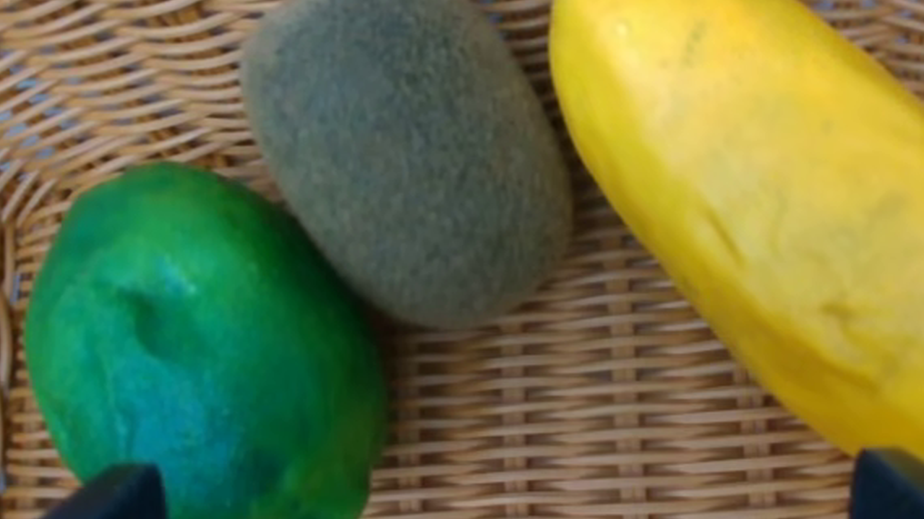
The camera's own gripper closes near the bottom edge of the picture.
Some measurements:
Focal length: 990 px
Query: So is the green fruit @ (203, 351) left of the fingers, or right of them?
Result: Going by the photo, left.
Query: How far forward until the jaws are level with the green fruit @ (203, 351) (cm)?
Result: 6.0 centimetres or so.
